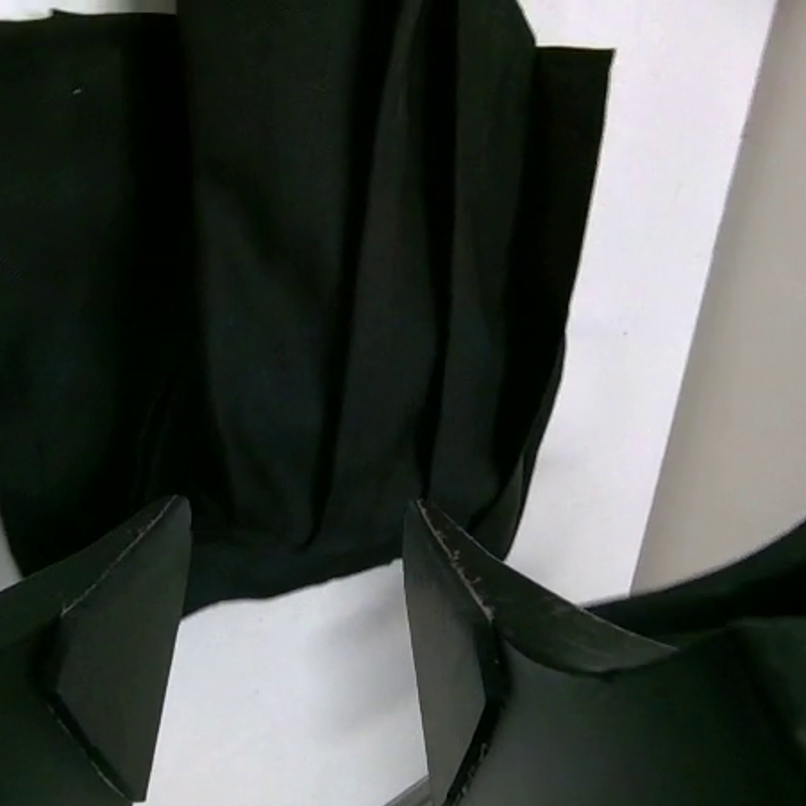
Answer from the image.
How much reach is still needed along the approach axis to get level with the clothing at column 297, row 268? If it isn't there, say "can't see it".
~0.082 m
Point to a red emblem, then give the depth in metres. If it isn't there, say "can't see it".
can't see it
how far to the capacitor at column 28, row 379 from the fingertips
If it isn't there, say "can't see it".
can't see it
